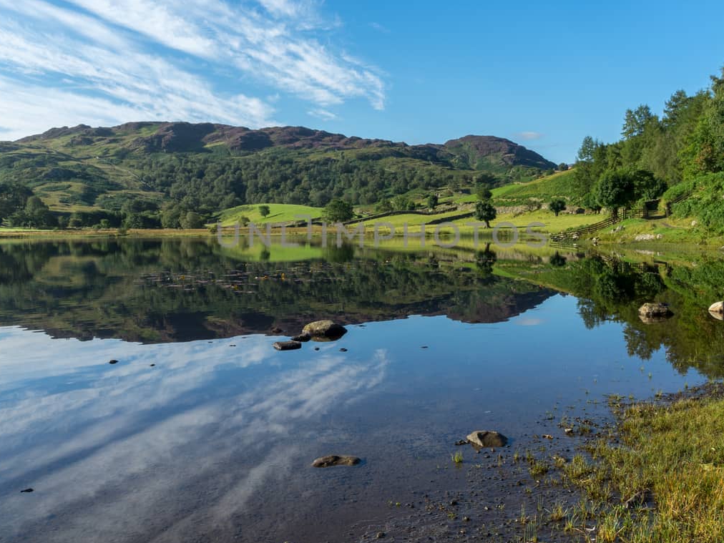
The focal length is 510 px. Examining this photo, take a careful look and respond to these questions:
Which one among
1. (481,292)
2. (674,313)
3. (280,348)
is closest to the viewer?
(280,348)

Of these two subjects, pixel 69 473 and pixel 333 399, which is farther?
pixel 333 399

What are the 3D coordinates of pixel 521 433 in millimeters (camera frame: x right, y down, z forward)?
(4823, 4848, 15621)

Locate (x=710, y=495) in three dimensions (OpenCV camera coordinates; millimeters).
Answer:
(7193, 4577, 10629)

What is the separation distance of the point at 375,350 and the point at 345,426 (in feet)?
32.7

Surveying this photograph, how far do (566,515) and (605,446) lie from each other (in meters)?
4.01

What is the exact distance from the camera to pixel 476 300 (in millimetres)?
41802

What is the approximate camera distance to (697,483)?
11.0 metres

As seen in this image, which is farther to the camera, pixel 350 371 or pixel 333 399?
pixel 350 371

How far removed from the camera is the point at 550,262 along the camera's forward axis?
71163 mm

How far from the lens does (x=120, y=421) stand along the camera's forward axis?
17963 millimetres

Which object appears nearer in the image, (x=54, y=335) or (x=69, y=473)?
(x=69, y=473)

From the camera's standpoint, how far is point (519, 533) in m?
10.4

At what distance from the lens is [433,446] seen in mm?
15134

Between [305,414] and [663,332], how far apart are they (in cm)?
2110

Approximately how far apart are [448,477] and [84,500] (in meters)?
8.87

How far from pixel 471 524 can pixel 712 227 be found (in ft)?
281

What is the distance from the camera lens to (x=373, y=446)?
15323 mm

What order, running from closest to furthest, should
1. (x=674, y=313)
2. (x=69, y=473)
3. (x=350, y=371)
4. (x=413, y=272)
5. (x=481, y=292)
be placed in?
(x=69, y=473)
(x=350, y=371)
(x=674, y=313)
(x=481, y=292)
(x=413, y=272)

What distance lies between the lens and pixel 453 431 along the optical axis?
1616 centimetres

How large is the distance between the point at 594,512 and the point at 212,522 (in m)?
8.12

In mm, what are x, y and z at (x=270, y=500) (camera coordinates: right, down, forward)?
(-2128, 5311, 12467)

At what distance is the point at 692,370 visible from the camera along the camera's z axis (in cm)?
2104
